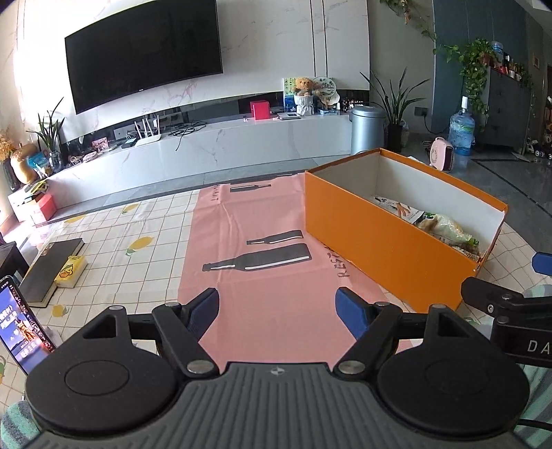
The television located at (145, 52) is at a depth of 1.28 m.
The depth of pixel (205, 107) minus the depth of the yellow pack located at (71, 272) comes out to 1.36 m.
As the crow flies, the television located at (145, 52) to the yellow pack located at (71, 272) is 1.65 m.
Seen from the camera, pixel (217, 53) lies further off than pixel (317, 426) by about 1.37 m.
